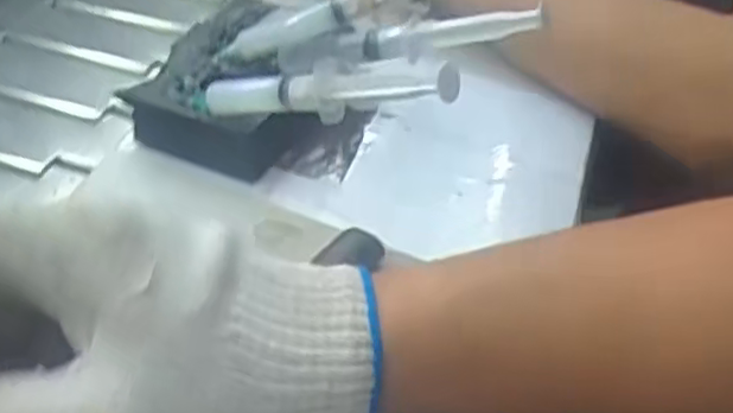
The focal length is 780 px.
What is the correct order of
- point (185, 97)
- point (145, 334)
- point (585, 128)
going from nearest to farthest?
point (145, 334)
point (185, 97)
point (585, 128)

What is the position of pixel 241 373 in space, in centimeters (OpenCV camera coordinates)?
(-3.9, 5.2, 24.7)

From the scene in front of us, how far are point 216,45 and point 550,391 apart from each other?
29.0cm

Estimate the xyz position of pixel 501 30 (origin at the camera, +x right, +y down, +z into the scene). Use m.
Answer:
(0.064, -0.083, 0.370)

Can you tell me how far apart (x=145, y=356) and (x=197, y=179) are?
7.74 inches

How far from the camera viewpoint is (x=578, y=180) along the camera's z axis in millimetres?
441

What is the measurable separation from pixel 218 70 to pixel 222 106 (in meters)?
0.039

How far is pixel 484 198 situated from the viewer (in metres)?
0.422

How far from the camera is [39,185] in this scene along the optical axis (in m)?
0.481

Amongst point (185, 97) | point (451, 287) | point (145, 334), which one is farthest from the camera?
point (185, 97)

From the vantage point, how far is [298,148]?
0.443m

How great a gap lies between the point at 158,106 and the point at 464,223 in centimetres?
17.3

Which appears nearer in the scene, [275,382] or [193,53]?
[275,382]

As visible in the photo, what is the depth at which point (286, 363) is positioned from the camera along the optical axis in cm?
25.3

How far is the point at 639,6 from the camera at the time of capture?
1.496ft

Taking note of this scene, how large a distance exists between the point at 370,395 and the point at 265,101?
0.171 metres

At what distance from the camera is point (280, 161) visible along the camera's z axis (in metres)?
0.440

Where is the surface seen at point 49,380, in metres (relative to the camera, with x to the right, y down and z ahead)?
(-0.099, 0.054, 0.244)

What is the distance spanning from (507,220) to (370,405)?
0.170m

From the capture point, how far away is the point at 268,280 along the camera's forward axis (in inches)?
10.52

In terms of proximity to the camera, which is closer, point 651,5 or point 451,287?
point 451,287

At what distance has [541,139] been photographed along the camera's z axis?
18.25 inches

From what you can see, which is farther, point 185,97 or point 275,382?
point 185,97
